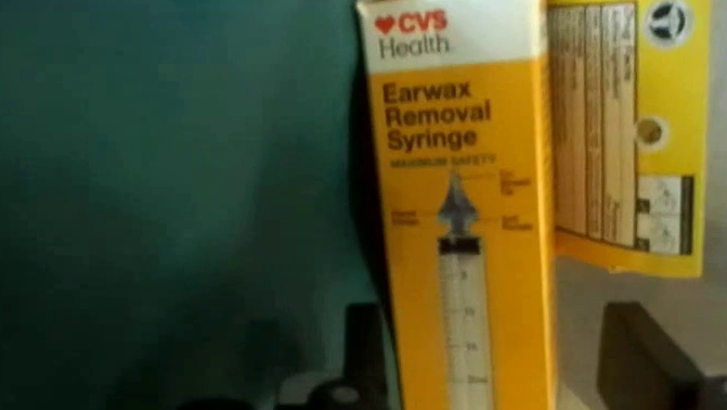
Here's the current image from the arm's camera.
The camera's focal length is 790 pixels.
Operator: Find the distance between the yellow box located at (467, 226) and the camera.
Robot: ~20.9 cm.
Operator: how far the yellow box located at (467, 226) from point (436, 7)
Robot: ~5.6 cm.
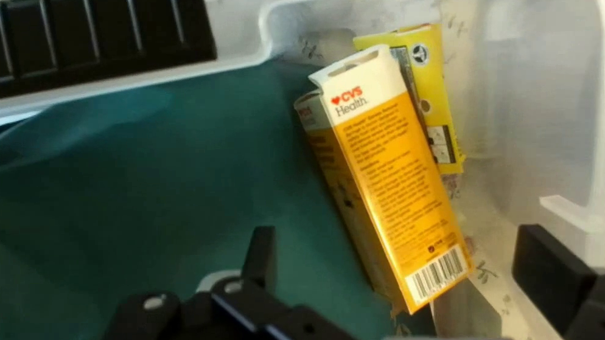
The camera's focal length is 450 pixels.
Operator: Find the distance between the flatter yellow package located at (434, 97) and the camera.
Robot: ~23.1 cm.
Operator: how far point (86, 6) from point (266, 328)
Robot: ~9.2 cm.
